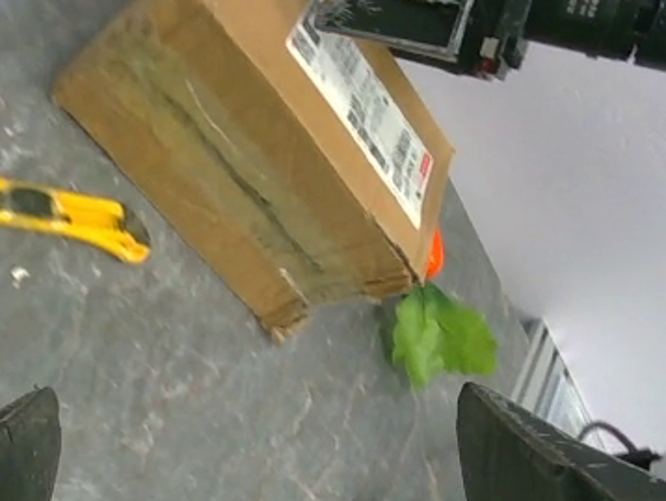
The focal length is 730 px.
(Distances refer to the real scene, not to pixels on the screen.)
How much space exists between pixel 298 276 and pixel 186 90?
13.0cm

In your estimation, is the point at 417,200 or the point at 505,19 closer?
the point at 505,19

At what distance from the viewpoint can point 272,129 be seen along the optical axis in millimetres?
370

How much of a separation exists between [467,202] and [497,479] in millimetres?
709

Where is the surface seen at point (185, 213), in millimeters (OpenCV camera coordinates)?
(-87, -21, 423)

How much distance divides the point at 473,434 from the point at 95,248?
29.1cm

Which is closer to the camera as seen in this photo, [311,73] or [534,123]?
[311,73]

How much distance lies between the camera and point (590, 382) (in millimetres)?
873

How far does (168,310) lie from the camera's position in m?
0.409

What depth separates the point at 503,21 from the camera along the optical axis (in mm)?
376

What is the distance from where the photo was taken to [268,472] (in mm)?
434

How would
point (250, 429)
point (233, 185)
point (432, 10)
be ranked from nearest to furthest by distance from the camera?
point (432, 10) → point (233, 185) → point (250, 429)

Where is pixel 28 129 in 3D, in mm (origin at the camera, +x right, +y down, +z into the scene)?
(-158, -63, 370)

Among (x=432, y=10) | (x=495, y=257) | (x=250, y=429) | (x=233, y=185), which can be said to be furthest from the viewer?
(x=495, y=257)

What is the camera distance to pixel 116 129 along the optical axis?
39.2 centimetres

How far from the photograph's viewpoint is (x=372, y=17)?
382 millimetres

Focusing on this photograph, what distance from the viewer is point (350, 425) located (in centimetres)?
51.3

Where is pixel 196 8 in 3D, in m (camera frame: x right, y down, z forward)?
(-0.062, -0.109, 0.334)

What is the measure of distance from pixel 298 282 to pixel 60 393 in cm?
15.9

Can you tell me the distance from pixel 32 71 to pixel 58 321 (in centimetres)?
13.7

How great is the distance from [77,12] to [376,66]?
0.590 ft

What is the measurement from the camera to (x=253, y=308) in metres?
0.463
